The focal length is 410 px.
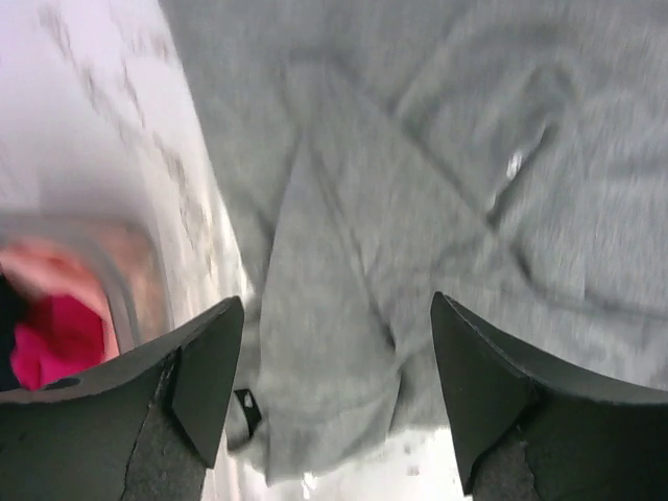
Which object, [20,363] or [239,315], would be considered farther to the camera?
[20,363]

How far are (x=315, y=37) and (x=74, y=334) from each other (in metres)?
0.21

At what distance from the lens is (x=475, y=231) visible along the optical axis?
0.834ft

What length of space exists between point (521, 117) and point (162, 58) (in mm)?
203

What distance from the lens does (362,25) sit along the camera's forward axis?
0.700ft

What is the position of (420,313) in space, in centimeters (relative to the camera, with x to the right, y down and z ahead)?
(5.5, 4.2, 28.0)

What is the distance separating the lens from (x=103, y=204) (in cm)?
26.4

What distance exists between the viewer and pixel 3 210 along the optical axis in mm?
270

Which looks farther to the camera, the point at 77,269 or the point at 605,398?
the point at 77,269

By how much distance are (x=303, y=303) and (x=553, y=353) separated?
17.9 cm

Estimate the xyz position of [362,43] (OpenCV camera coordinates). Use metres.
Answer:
(0.012, -0.111, 0.217)

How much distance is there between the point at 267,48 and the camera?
221mm

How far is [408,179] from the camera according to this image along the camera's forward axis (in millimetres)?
244

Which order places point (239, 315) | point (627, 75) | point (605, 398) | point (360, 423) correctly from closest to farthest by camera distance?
point (605, 398) → point (239, 315) → point (627, 75) → point (360, 423)

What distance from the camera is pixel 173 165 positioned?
25.0 centimetres

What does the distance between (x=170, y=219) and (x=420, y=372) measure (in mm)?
204

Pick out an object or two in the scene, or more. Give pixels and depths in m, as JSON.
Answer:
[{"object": "small white logo", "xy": [514, 164], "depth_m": 0.236}]

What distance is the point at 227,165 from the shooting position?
0.813ft
